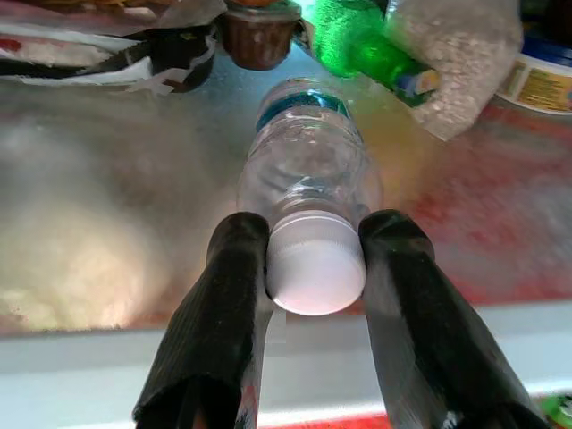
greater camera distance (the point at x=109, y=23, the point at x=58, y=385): the point at x=109, y=23
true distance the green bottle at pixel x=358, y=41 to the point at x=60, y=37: 20 centimetres
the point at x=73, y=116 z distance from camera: 24 centimetres
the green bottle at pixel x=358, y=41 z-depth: 26 centimetres
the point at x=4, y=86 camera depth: 24 centimetres
